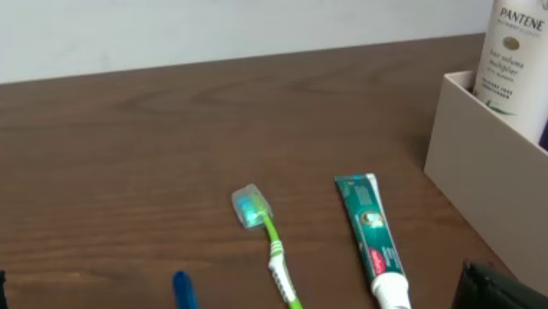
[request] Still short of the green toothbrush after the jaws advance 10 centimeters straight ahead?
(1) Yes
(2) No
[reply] 1
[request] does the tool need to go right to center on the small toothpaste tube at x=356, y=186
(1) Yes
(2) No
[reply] 1
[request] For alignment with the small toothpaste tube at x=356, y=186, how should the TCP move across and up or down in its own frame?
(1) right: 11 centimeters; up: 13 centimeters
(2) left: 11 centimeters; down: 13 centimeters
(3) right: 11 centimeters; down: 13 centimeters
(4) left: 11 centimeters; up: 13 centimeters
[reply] 3
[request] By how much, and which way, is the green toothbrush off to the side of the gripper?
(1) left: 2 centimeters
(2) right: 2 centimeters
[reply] 2
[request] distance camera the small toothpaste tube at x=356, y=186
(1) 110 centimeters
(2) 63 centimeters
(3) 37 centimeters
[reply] 3
